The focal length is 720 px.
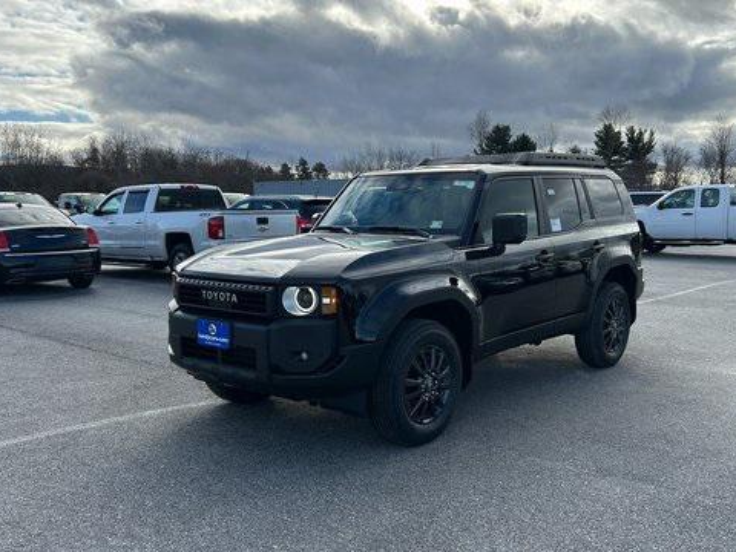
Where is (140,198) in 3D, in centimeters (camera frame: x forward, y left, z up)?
(1454, 447, 153)

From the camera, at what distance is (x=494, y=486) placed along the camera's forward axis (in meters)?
3.99

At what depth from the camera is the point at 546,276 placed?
227 inches

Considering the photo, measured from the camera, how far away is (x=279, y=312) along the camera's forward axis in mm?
4328

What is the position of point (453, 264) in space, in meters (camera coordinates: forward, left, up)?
(4.91, -0.58, 0.08)

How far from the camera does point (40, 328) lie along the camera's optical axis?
914cm

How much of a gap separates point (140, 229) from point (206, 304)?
10.1m

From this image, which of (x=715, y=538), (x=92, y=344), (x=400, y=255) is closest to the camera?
(x=715, y=538)

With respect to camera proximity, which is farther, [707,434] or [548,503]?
[707,434]

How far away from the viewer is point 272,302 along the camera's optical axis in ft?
14.2

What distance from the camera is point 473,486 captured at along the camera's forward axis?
4.00m

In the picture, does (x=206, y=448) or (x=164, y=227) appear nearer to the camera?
(x=206, y=448)

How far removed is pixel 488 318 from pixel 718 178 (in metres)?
70.5

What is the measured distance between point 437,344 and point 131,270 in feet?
43.7

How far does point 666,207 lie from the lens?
19.6m

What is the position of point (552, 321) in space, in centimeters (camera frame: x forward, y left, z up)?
(594, -154, -38)

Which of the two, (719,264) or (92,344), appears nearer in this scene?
(92,344)

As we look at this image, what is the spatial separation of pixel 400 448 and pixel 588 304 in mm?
2600

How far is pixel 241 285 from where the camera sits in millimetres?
4503

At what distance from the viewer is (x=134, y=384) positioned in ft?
20.9

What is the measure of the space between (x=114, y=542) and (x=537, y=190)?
4071 millimetres

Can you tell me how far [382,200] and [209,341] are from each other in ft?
6.30

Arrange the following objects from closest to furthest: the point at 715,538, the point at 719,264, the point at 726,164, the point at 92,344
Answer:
the point at 715,538 < the point at 92,344 < the point at 719,264 < the point at 726,164
